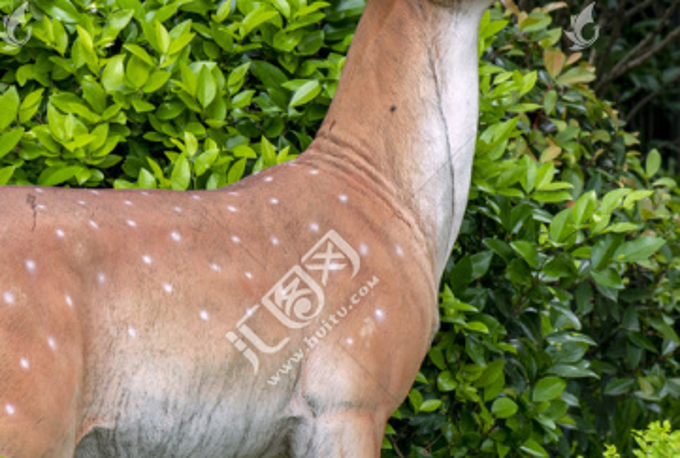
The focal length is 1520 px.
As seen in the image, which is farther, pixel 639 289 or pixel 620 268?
pixel 639 289

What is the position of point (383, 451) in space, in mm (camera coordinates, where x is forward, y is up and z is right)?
(3884, -572, 111)

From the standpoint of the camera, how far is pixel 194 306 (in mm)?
3138

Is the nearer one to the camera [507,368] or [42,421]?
[42,421]

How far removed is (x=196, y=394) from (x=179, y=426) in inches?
3.0

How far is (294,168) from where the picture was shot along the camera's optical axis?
11.5 feet

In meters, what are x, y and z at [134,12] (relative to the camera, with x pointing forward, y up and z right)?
(3.78, 0.54, -0.51)

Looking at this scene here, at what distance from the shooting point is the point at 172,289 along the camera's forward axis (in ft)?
10.3

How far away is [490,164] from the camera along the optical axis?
3.95 m

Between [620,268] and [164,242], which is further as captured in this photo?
[620,268]

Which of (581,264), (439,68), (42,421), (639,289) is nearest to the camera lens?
(42,421)

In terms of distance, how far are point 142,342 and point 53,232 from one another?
0.28 meters

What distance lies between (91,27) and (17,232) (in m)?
0.86

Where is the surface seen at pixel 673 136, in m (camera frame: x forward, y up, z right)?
(10.00, 0.60, 2.17)

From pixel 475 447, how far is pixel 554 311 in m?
0.44

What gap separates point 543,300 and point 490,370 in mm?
319

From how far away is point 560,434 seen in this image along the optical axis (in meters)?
4.24

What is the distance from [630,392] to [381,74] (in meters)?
1.85

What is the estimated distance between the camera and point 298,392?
3235mm

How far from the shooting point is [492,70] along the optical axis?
13.9 ft

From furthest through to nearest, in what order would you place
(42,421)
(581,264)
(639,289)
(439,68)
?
1. (639,289)
2. (581,264)
3. (439,68)
4. (42,421)

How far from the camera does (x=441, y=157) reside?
3.51m

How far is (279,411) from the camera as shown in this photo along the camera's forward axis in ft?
10.6
